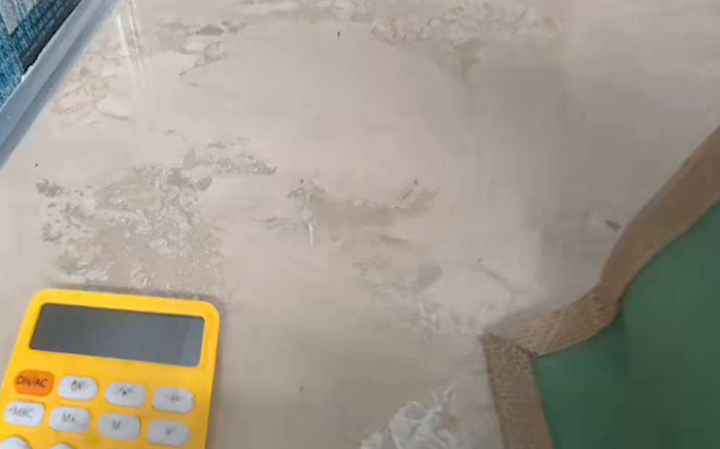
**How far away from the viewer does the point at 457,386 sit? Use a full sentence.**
Along the camera's viewing axis, the point at 457,386 is 22.2cm out.

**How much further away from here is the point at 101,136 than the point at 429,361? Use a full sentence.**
In this image, the point at 101,136 is behind the point at 429,361 by roughly 4.8cm.

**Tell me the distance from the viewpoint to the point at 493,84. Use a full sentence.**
Looking through the camera, the point at 493,84 is about 34.0cm away.

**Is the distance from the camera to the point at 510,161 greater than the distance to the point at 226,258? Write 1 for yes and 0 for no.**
1

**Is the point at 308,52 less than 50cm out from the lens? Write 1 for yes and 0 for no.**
1

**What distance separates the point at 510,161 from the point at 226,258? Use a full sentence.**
A string stretched from the point at 510,161 to the point at 226,258 would measure 15.8cm.

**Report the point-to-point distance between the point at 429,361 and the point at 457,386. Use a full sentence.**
The distance from the point at 429,361 to the point at 457,386 is 1.3cm.

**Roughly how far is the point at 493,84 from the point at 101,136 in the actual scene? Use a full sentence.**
In the real scene, the point at 493,84 and the point at 101,136 are separated by 23.6cm, point to point.

